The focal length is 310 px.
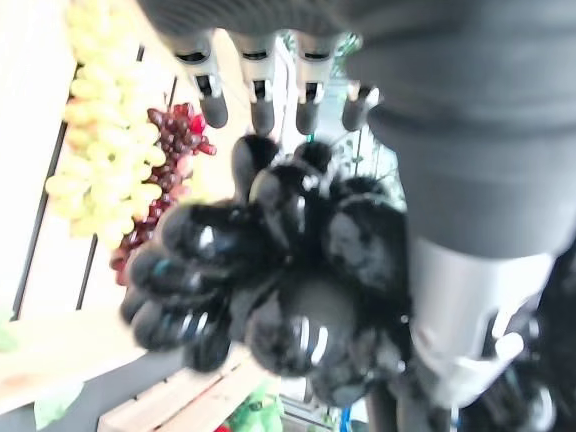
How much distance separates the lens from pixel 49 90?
0.345m

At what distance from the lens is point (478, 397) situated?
4.30 inches

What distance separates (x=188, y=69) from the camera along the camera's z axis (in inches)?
5.36

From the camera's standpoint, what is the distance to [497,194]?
52 mm

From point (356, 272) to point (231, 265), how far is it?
0.124 ft

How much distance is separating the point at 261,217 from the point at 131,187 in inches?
12.99

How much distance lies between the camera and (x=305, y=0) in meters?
0.064

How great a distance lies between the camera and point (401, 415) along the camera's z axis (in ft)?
0.373

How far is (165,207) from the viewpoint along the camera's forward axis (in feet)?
1.348

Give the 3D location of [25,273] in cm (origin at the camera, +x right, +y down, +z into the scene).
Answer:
(-27.8, 6.1, 34.0)

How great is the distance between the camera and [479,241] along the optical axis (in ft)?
0.188

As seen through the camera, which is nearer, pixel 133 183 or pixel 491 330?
pixel 491 330

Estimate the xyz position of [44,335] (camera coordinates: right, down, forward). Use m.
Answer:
(-0.234, 0.115, 0.306)

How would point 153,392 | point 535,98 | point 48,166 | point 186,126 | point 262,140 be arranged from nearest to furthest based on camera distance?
point 535,98
point 262,140
point 48,166
point 186,126
point 153,392

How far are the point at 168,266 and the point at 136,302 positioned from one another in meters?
0.023

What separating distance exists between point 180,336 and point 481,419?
0.368 feet

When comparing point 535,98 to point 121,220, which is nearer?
point 535,98

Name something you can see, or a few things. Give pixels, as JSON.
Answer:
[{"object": "berries", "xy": [268, 268]}]
